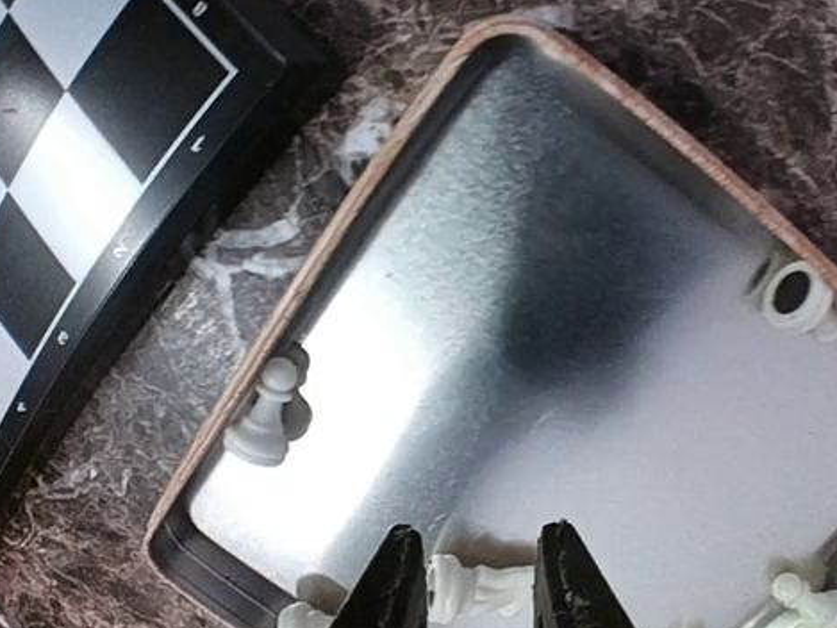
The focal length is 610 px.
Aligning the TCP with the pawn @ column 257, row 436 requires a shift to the left.
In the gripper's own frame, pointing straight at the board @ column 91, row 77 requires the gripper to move up.
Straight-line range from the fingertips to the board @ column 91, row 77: 12 centimeters.
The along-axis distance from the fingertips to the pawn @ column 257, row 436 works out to 4 centimeters.
